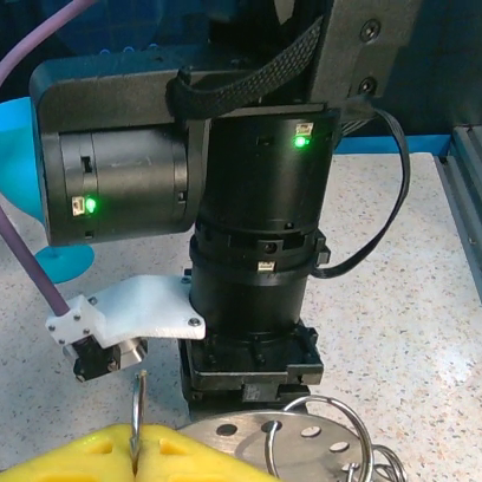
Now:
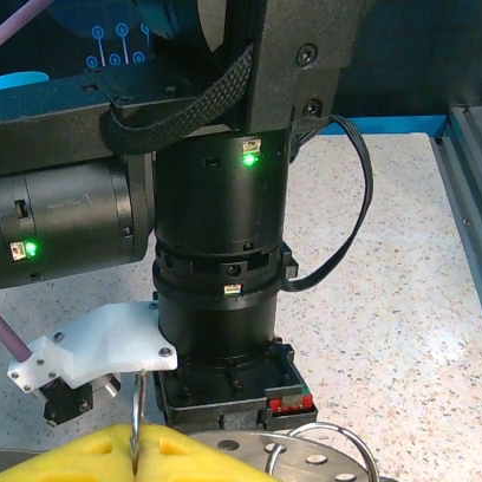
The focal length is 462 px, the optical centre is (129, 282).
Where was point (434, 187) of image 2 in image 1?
[439, 206]
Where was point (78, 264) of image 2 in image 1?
moved
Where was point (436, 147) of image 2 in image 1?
[441, 166]
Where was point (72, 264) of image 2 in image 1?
moved
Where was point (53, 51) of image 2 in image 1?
hidden
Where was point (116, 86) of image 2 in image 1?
moved
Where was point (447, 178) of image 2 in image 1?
[452, 197]
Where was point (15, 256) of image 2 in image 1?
moved
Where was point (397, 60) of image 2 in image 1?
[400, 81]
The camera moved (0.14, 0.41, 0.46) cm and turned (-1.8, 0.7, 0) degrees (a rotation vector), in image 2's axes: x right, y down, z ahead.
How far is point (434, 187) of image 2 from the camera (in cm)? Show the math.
Same point in image 1: (439, 206)
Lens distortion: small
Corrected for the turn = (439, 206) rotated by (1.8, -0.7, 0) degrees = (433, 192)
Shift in y = 192 - 187 = 5 px, too small to triangulate
Depth ~ 45.3 cm
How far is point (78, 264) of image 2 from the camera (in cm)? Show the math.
Same point in image 1: it moved, so can't triangulate
Depth ~ 16.7 cm
